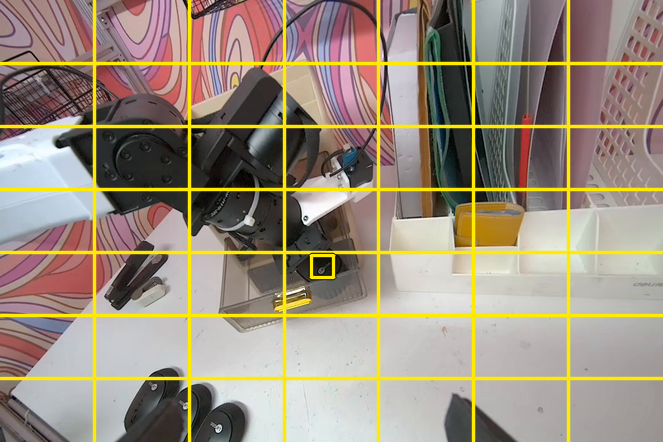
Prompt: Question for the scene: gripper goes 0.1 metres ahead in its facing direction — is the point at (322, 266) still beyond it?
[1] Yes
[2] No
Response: [1] Yes

